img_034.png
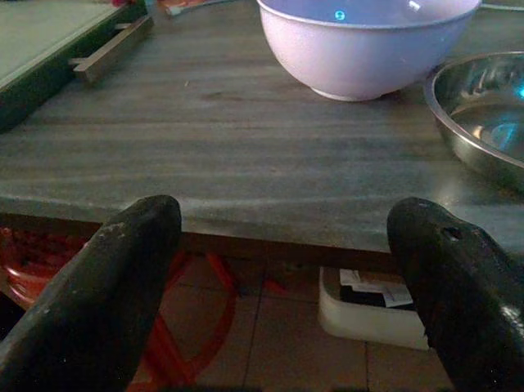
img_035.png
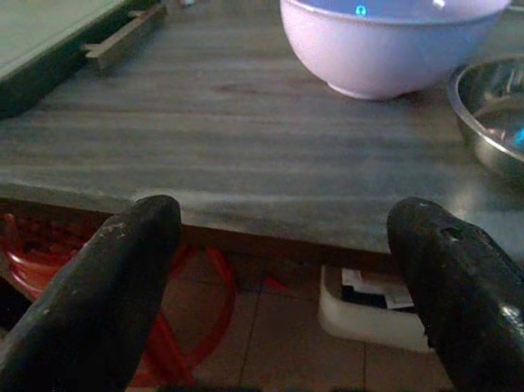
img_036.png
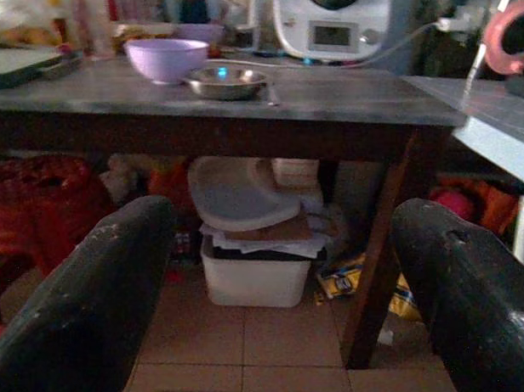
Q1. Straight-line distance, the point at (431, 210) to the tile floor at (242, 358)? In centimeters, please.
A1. They're about 96.1 cm apart.

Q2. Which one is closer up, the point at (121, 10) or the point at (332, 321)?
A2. That would be the point at (121, 10).

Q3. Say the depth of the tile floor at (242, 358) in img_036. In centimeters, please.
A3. 93.6 cm, roughly.

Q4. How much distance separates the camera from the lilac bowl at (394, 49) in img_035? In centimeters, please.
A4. The lilac bowl at (394, 49) in img_035 sits about 17.1 cm away.

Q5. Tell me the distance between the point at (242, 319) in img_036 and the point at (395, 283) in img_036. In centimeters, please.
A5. About 49.2 cm.

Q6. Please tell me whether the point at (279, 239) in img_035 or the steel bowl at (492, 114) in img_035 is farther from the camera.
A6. The steel bowl at (492, 114) in img_035 sits farther back.

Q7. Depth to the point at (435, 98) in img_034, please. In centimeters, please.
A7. Roughly 19.1 cm from the viewpoint.

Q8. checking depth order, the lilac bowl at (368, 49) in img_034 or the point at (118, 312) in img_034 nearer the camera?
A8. That would be the point at (118, 312) in img_034.

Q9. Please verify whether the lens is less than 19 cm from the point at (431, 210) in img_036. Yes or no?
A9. Yes

